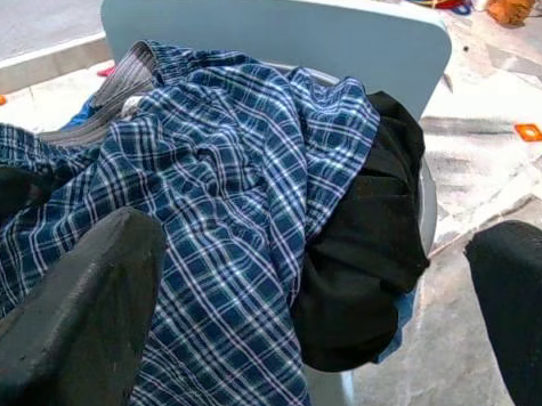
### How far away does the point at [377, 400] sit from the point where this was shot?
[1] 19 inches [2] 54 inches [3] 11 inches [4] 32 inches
4

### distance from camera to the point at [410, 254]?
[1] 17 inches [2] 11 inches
2

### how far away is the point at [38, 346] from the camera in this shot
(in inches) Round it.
2 inches

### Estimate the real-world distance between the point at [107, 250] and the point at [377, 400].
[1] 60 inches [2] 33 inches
2

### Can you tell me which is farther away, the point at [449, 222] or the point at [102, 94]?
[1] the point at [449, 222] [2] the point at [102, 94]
1

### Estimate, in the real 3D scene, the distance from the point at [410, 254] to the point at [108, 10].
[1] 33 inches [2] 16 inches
2

